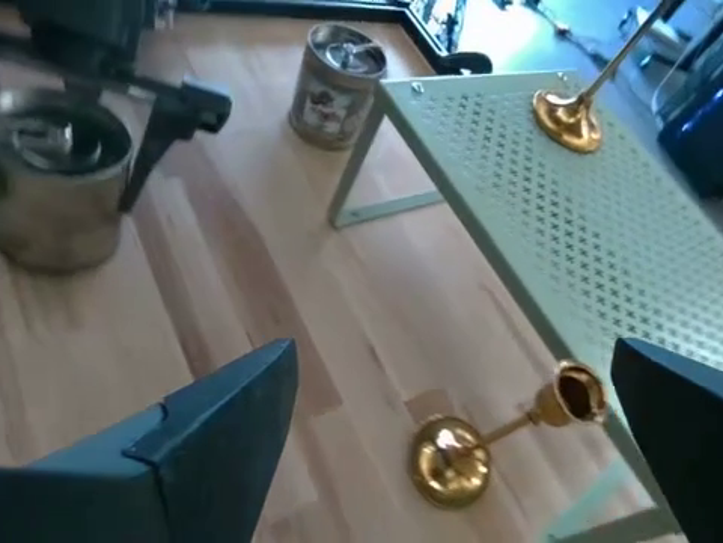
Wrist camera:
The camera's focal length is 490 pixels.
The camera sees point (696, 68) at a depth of 104.7 in.
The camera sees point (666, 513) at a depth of 9.1 in.
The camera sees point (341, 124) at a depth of 18.7 in.
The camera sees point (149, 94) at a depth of 13.6 in.
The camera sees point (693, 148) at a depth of 94.8 in.
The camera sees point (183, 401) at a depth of 3.0 in.
